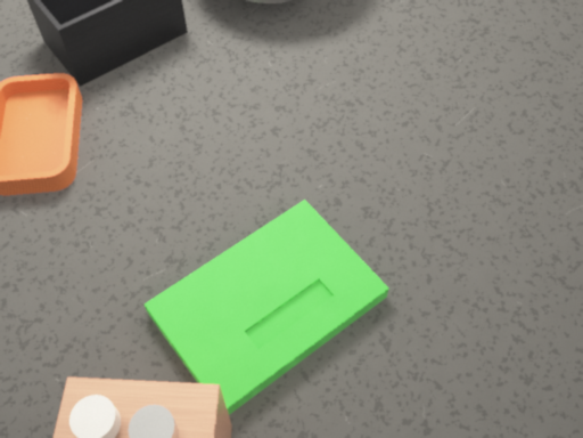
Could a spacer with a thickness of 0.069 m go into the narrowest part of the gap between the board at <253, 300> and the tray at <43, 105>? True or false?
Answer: True.
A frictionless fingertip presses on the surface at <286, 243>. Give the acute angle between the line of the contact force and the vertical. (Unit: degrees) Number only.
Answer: 0
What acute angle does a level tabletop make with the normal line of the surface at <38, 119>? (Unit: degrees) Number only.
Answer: 90
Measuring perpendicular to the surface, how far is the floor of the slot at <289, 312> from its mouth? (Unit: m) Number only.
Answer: 0.003
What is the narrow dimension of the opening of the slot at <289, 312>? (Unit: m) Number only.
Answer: 0.016
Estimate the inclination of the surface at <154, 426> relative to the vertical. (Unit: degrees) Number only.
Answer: 90
